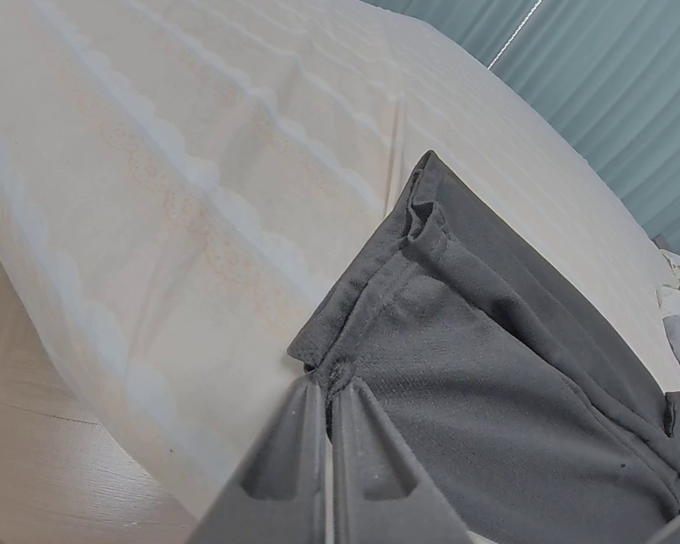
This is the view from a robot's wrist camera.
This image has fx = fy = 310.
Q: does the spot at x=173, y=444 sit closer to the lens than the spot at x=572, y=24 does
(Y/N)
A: Y
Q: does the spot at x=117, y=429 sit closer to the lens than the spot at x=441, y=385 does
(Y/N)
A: Y
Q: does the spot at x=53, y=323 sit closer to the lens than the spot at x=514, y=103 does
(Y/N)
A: Y
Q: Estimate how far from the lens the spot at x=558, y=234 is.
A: 12.4 in
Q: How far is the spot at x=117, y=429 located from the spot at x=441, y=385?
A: 5.2 in
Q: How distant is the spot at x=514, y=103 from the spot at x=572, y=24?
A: 32.9 in
